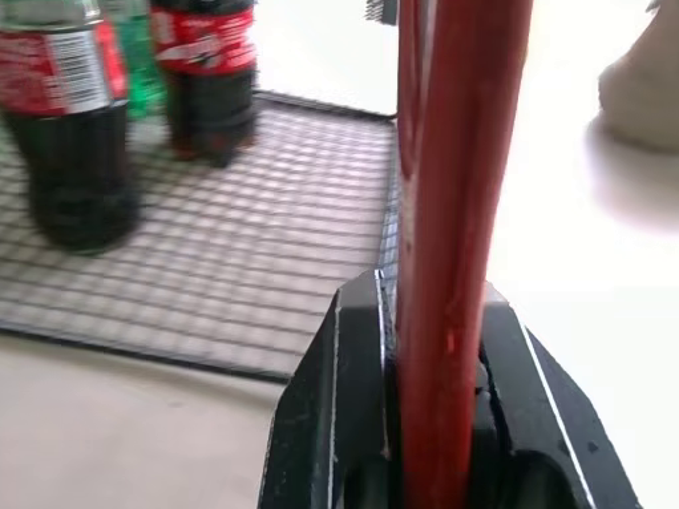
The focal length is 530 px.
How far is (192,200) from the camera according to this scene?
0.30 meters

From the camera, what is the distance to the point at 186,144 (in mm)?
308

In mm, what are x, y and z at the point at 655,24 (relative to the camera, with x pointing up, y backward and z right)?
(169, -370, 232)

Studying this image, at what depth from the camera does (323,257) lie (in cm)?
27.6

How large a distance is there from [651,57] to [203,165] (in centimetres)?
33.3

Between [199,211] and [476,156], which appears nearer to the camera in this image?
[476,156]

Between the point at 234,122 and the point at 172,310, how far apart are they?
118mm

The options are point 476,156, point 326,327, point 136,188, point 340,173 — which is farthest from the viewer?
point 340,173

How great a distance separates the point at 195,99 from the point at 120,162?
0.208ft

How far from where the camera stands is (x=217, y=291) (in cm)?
25.2

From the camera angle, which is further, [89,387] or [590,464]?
[89,387]

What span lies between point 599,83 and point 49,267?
0.42m

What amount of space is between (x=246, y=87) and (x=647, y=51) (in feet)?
0.99

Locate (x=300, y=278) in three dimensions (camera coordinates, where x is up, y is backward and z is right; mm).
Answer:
(-12, -264, -19)

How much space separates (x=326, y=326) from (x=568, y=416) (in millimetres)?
33

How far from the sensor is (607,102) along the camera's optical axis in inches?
16.31

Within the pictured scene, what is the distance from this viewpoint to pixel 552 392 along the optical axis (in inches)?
2.51

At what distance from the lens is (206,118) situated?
29.3cm

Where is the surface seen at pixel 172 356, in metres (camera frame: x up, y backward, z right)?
(-0.043, -0.222, -0.070)

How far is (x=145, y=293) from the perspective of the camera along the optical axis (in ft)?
0.81

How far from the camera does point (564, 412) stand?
6.2 centimetres

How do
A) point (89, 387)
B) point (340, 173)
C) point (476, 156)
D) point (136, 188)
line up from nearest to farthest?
point (476, 156)
point (89, 387)
point (136, 188)
point (340, 173)
